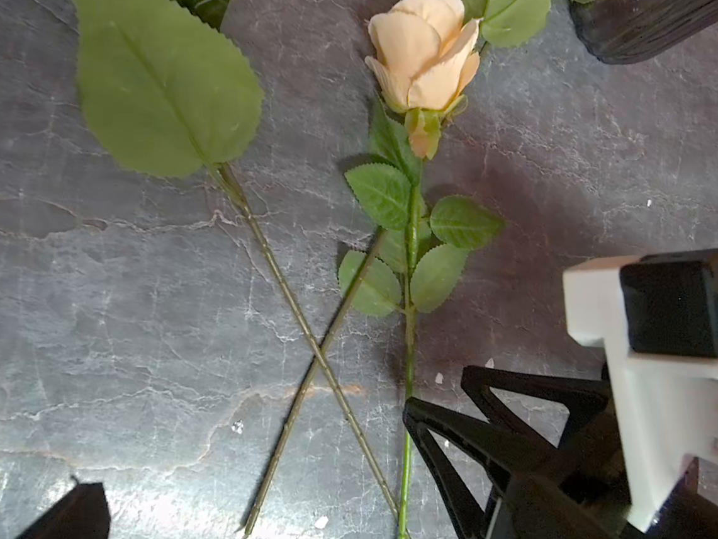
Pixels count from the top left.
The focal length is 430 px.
EE-frame vertical error the rose at (425, 65) ... 72 mm up
the leaf at (170, 88) depth along approach from fingertips ... 114 mm
lateral gap from the fingertips to the thin stem at (270, 259) ... 22 mm left
